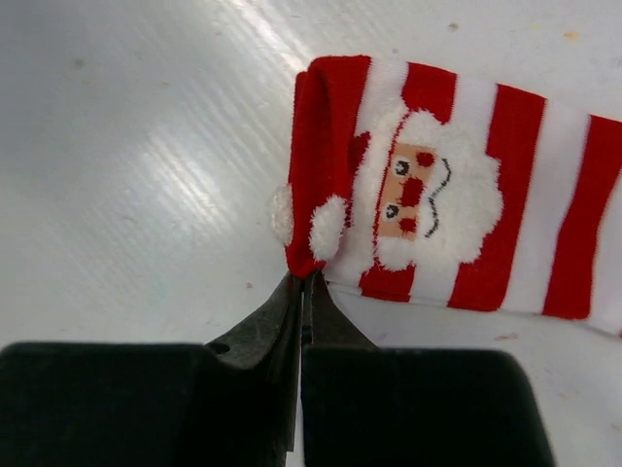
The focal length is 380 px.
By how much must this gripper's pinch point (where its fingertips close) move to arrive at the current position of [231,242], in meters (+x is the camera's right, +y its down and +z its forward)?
(-0.029, -0.014, 0.003)

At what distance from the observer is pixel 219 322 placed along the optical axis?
0.156 metres

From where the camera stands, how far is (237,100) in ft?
0.476

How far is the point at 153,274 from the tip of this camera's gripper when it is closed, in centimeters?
6.2

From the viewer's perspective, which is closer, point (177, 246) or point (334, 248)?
point (334, 248)

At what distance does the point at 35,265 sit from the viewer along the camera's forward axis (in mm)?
155

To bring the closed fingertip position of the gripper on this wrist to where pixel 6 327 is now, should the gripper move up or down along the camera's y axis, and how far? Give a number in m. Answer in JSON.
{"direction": "down", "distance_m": 0.022}

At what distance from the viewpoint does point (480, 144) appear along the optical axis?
0.136m

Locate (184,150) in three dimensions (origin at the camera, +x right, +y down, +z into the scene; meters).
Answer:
(-0.052, -0.031, 0.148)

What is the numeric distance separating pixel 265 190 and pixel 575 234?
119mm

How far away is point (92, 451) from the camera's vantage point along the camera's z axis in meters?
0.029

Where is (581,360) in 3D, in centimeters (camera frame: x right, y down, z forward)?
(10.8, 5.3, 15.5)

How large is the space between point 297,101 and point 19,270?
133mm

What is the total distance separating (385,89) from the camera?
13.1cm

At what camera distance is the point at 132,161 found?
14.9cm

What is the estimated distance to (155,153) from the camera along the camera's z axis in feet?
0.486

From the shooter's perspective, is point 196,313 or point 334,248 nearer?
point 334,248

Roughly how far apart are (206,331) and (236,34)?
0.383 ft

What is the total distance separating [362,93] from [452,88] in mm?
31

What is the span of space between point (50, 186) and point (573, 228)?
0.204 meters

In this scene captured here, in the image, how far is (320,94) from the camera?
0.430 feet

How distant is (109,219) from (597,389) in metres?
0.211

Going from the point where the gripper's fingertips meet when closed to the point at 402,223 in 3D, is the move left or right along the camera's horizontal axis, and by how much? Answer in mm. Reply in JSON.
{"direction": "right", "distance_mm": 36}

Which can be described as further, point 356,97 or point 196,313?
point 196,313

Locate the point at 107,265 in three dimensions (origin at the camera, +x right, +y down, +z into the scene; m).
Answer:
(-0.086, 0.014, 0.154)
